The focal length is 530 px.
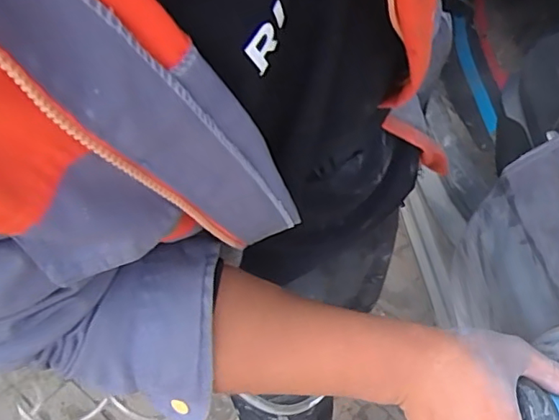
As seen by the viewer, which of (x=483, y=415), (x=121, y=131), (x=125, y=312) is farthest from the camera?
(x=125, y=312)

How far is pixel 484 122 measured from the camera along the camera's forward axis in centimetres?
137.9

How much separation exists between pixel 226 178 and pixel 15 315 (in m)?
0.134

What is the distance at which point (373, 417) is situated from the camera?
4.022 feet

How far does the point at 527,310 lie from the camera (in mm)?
453

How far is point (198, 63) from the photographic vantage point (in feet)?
0.876

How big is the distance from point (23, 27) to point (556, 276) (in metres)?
0.382

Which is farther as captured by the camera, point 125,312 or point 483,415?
point 125,312

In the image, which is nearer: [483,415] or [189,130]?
[189,130]

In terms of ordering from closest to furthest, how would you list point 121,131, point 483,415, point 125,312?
point 121,131
point 483,415
point 125,312

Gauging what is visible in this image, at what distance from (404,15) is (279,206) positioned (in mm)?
146

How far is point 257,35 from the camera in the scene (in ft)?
0.916

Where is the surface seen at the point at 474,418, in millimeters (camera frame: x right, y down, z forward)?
(125, 134, 309)

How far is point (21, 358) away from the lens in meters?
0.336

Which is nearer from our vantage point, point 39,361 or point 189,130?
point 189,130

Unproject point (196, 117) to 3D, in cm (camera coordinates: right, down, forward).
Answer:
(-3.5, -4.1, 27.3)

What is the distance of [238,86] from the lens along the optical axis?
0.957 feet

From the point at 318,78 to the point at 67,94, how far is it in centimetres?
14.4

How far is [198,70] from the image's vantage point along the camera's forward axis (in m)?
0.269

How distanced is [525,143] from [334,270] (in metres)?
0.619

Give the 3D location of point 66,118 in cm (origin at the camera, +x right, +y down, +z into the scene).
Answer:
(-7.8, -3.2, 23.6)

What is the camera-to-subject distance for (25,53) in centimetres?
22.1

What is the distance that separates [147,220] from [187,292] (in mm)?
73
